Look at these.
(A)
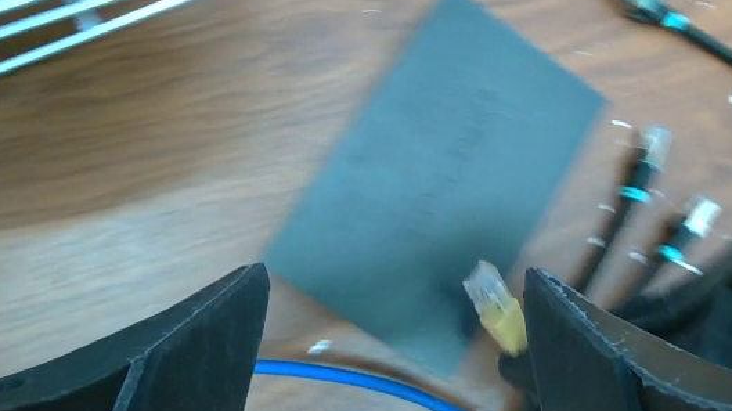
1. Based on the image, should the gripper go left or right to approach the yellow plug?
right
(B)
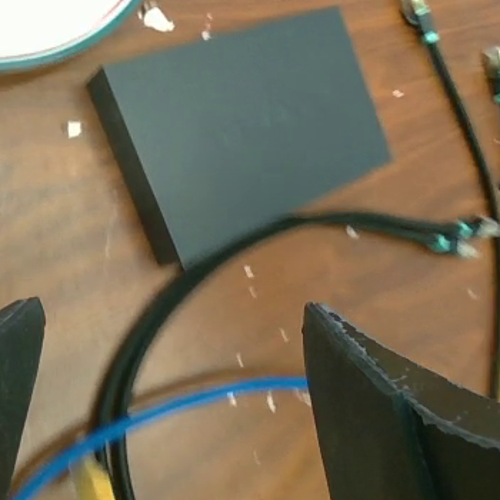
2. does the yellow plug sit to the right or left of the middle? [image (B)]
left
